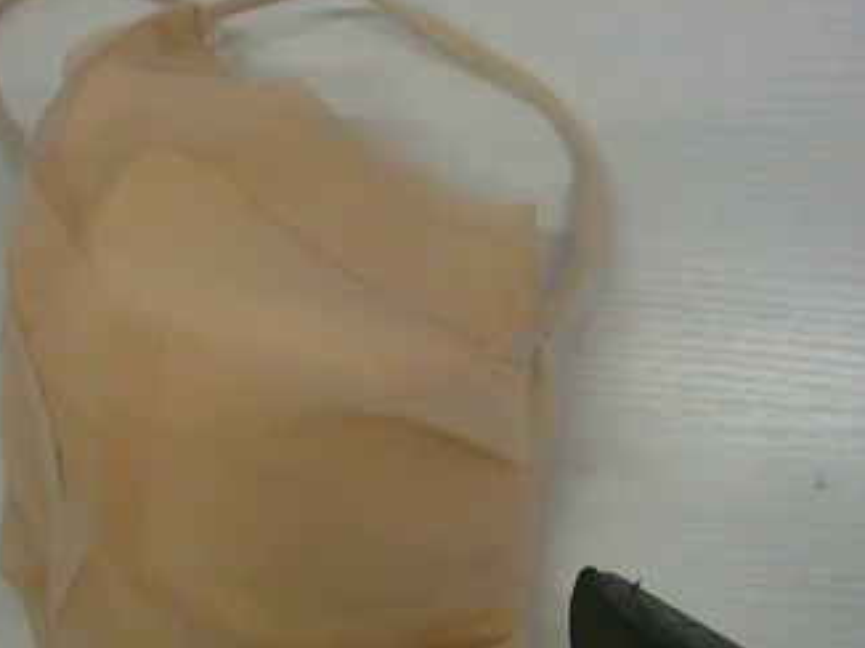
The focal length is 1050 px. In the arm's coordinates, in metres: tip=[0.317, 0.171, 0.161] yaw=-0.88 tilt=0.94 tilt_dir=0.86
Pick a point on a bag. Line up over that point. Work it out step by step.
Bag: at (274, 394)
Going straight down, the gripper lands at: (383, 568)
Offset right in the picture ≈ -0.021 m
Offset up in the picture ≈ 0.039 m
Picture right, in the arm's axes = (cos(yaw), sin(yaw)) = (cos(-0.88), sin(-0.88)) = (0.637, -0.771)
Picture up, in the arm's axes = (-sin(yaw), cos(yaw)) = (0.771, 0.637)
Move = offset right × picture right + offset up × picture up = -0.021 × (0.637, -0.771) + 0.039 × (0.771, 0.637) = (0.017, 0.041) m
Goal = tip + move = (0.317, 0.171) + (0.017, 0.041) = (0.334, 0.212) m
Length of the move = √(0.017² + 0.041²) = 0.044 m
Already lined up (within 0.02 m)? 0.044 ≥ 0.02, so no
